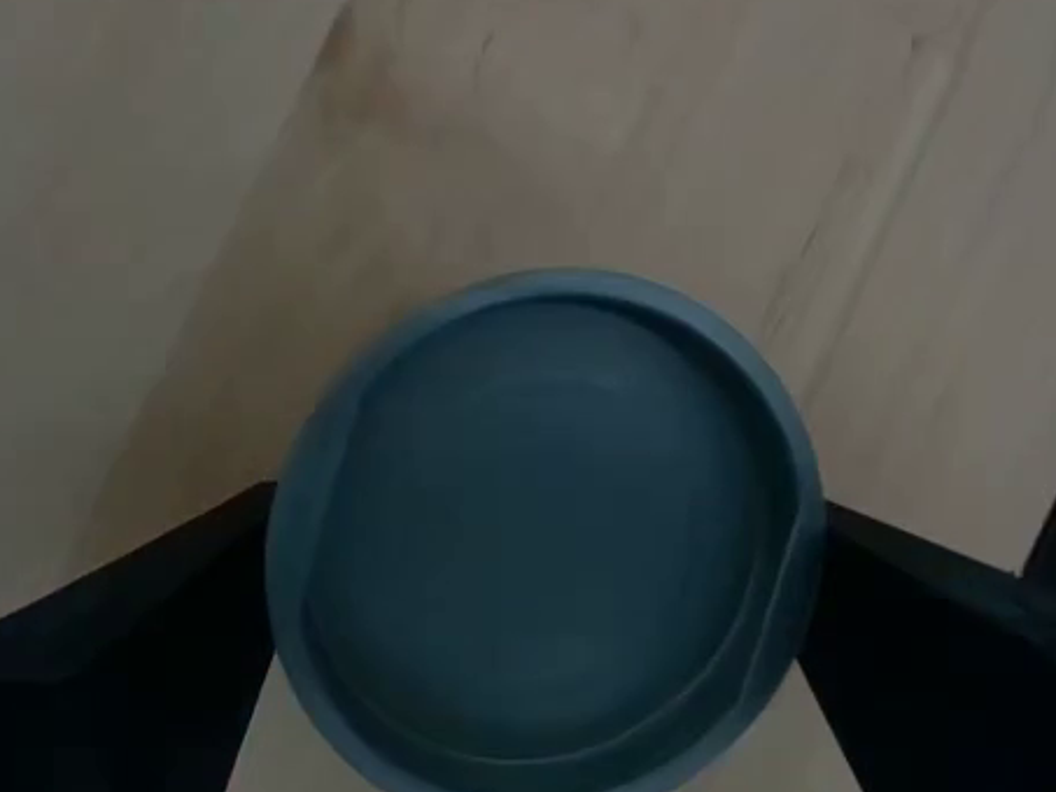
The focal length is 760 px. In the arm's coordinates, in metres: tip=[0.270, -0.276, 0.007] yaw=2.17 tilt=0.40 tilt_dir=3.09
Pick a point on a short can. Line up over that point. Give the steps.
Short can: at (548, 536)
Where the gripper would land: (539, 522)
Gap right in the image ~ -0.004 m
Gap up in the image ~ 0.001 m
Image right, in the arm's axes = (cos(yaw), sin(yaw)) = (cos(2.17), sin(2.17)) = (-0.564, 0.826)
Image up, in the arm's axes = (-sin(yaw), cos(yaw)) = (-0.826, -0.564)
Move = gap right * image right + gap up * image up = -0.004 * (-0.564, 0.826) + 0.001 * (-0.826, -0.564) = (0.001, -0.004) m
New position = tip + move = (0.270, -0.276) + (0.001, -0.004) = (0.271, -0.280) m
Distance to move = sqrt(0.001**2 + (-0.004)**2) = 0.004 m
Lined up before the move (within 0.02 m)? 0.004 < 0.02, so yes
